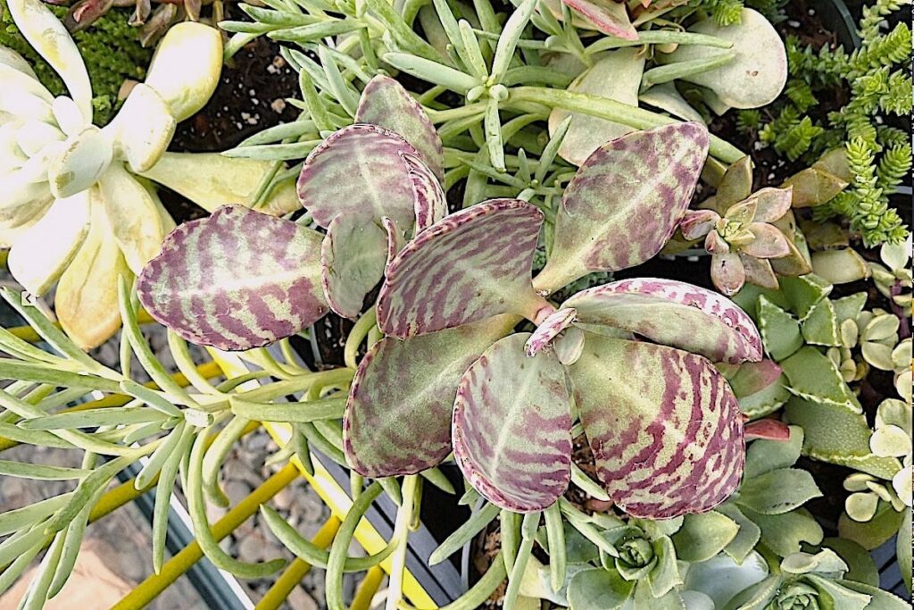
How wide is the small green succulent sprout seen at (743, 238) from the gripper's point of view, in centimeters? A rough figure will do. About 4 centimeters
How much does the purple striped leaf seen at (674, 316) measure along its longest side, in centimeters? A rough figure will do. About 6 centimeters
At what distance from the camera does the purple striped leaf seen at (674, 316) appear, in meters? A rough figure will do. About 0.39 meters
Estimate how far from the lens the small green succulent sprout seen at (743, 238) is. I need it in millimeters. About 437 millimeters
